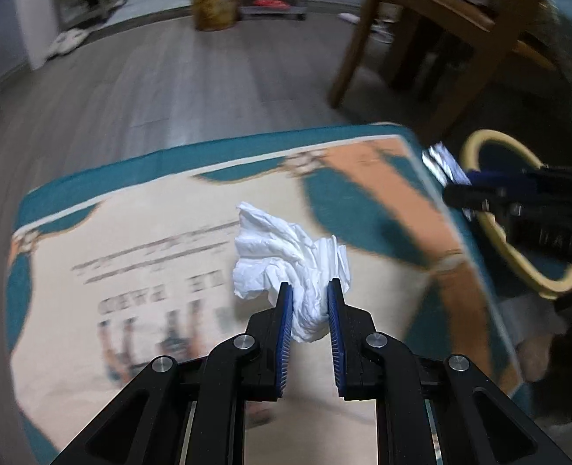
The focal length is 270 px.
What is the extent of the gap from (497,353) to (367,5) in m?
0.666

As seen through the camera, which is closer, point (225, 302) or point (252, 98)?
point (225, 302)

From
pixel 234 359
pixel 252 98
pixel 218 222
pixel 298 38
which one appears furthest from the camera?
pixel 298 38

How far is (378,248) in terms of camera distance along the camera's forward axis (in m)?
0.229

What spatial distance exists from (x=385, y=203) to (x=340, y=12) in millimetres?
1503

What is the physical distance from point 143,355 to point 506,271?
1.189ft

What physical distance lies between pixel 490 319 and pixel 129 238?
349 millimetres

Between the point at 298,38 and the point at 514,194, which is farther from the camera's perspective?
the point at 298,38

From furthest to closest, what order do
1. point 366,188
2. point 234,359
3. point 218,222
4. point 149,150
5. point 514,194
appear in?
point 149,150, point 366,188, point 218,222, point 514,194, point 234,359

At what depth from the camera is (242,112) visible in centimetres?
63.0

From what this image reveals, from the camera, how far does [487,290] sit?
213 millimetres

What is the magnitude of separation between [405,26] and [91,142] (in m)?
0.956

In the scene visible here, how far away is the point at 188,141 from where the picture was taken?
572 millimetres

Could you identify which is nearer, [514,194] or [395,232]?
[514,194]

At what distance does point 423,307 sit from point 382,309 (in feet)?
0.134

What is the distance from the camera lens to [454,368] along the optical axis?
56mm

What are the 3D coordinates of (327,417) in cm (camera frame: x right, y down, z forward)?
(2.7, 13.7, 16.4)

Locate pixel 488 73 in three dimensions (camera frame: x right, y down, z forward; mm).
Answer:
(283, -229, 252)

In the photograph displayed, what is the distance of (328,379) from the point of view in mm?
178

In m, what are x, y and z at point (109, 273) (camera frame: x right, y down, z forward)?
(-0.154, 0.036, 0.194)

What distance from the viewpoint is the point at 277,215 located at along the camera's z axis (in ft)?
0.772

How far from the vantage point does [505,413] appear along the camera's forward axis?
0.122 feet

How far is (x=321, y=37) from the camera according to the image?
3.007 feet
